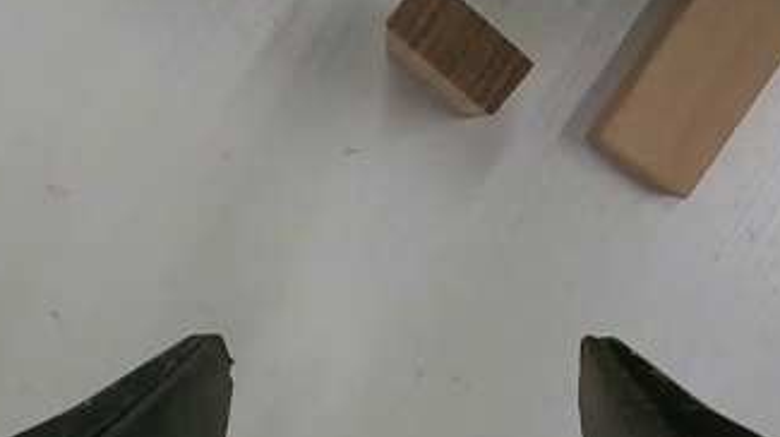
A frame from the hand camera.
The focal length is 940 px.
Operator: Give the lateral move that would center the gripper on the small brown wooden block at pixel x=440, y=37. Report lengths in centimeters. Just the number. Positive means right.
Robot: +0.7
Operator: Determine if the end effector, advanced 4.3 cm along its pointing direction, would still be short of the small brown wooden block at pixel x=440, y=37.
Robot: yes
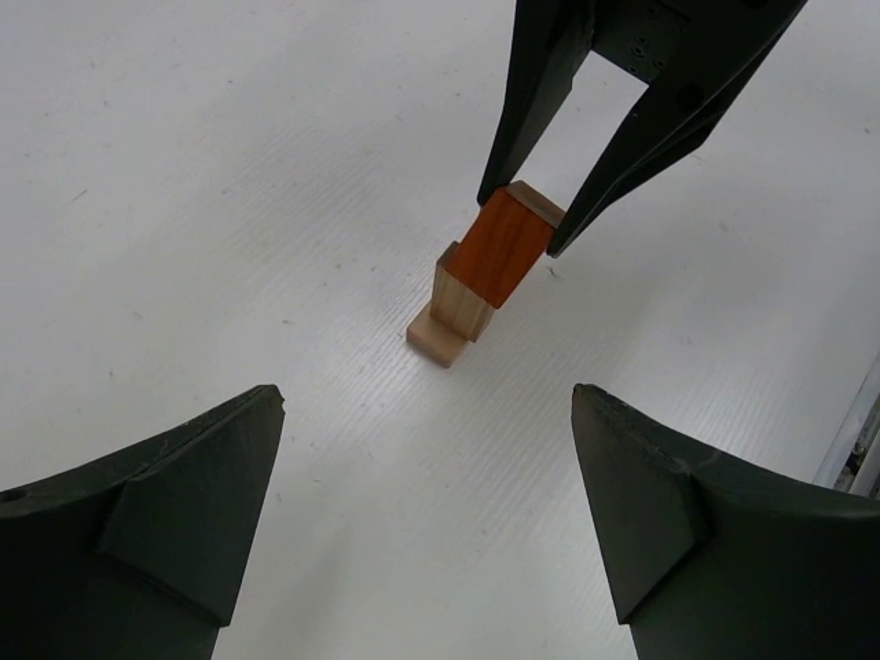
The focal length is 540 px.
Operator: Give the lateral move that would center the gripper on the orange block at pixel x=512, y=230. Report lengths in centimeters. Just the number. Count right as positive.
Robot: +3.4
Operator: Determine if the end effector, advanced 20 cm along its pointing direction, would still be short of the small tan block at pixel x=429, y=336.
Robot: no
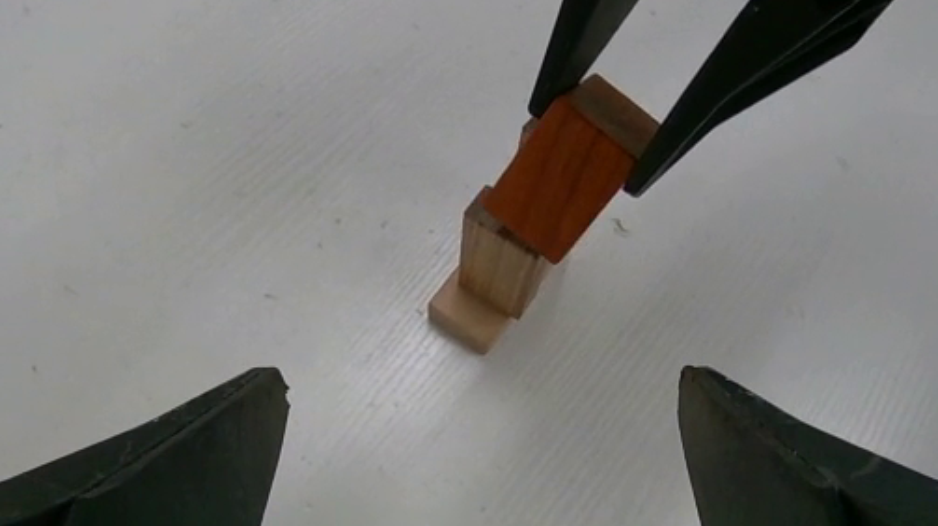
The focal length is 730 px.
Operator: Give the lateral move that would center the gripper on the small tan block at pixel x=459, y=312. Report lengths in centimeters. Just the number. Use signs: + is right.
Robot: -1.2
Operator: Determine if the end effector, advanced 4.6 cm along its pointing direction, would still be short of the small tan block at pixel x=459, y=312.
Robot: yes
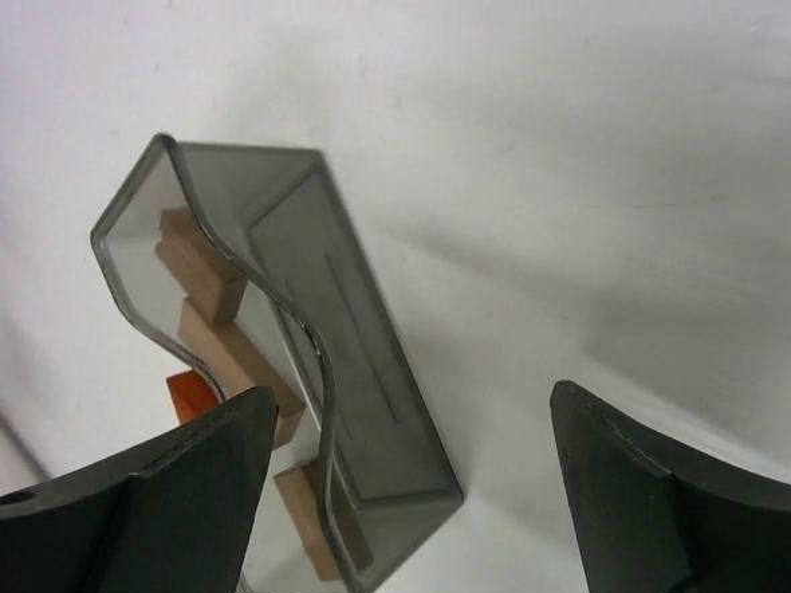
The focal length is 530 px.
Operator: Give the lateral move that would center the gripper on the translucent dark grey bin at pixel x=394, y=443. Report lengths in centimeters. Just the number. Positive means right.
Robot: -1.0
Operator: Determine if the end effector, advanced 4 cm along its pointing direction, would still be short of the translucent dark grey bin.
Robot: no
